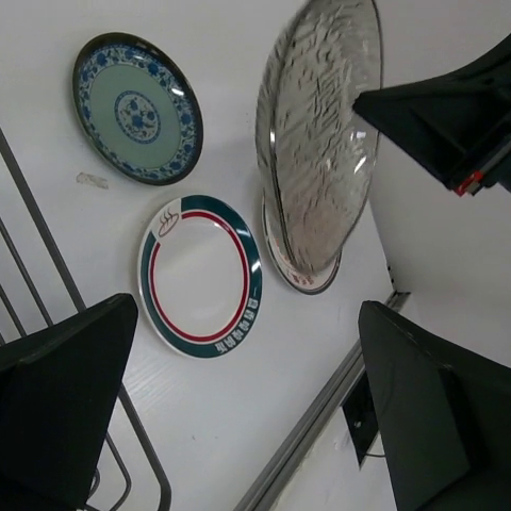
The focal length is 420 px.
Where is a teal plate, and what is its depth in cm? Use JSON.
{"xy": [137, 109], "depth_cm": 42.2}
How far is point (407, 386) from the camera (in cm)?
10.3
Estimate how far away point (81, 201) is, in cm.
36.8
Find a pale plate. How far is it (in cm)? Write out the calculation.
Pixel: (199, 258)
Edges: (200, 196), (200, 357)
Span in the image = 357 - 196 = 161 px
True span: about 17.4 cm
Distance from the camera = focal length * true span / span in the image = 420 * 17.4 / 161 = 45.4 cm
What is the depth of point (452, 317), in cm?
90.9
